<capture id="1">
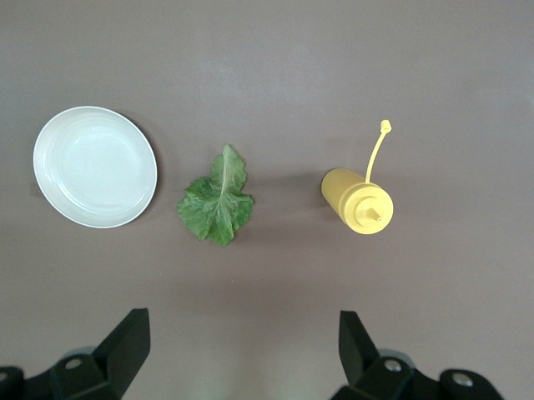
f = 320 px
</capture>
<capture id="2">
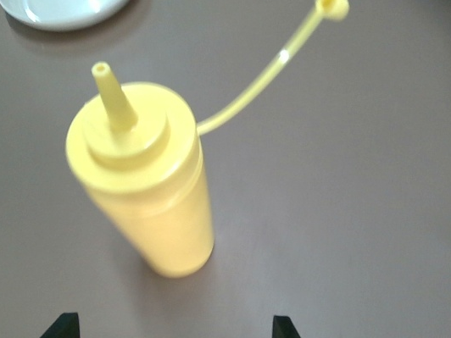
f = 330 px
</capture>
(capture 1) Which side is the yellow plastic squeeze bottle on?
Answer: Right.
